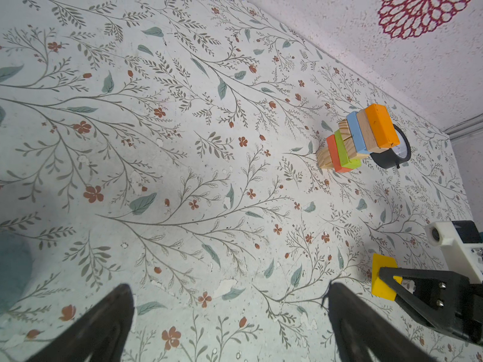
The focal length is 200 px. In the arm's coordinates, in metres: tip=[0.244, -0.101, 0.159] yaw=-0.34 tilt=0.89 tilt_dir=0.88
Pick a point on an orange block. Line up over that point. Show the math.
Orange block: at (377, 115)
Spot straight below the gripper: (176, 274)
Gap right in the picture: about 0.238 m
Gap up in the picture: about 0.189 m
Picture right, in the arm's axes = (cos(yaw), sin(yaw)) = (cos(-0.34), sin(-0.34)) = (0.943, -0.333)
Picture up, in the arm's axes = (-sin(yaw), cos(yaw)) = (0.333, 0.943)
Move = gap right * picture right + gap up * picture up = 0.238 * (0.943, -0.333) + 0.189 * (0.333, 0.943) = (0.287, 0.099) m
Target = tip + move = (0.244, -0.101) + (0.287, 0.099) = (0.531, -0.002) m
Distance to move = sqrt(0.287^2 + 0.099^2) = 0.304 m
Already lined up (within 0.02 m)? 0.304 >= 0.02, so no
